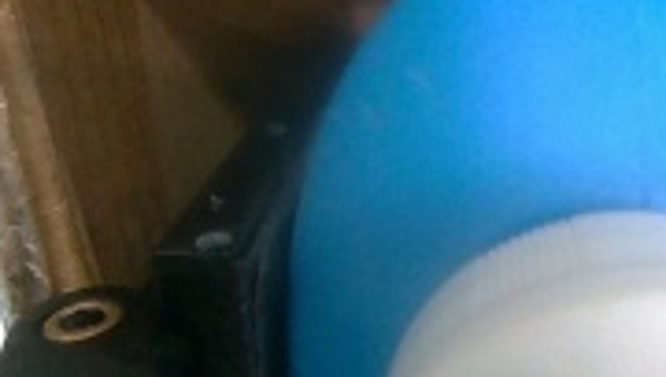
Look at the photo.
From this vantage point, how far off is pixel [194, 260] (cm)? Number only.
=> 7.2
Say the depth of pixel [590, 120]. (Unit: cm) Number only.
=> 6.2
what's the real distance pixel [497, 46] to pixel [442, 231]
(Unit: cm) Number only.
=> 1.6
